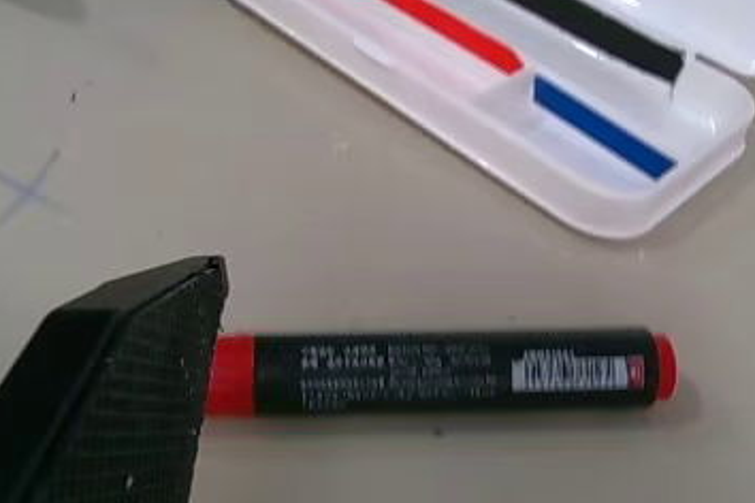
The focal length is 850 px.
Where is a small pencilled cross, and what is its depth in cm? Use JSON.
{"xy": [26, 192], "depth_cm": 23.7}
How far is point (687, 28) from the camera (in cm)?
28.6
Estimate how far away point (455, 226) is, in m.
0.244
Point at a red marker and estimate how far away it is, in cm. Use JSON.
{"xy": [557, 369], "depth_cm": 18.9}
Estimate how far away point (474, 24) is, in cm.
31.7
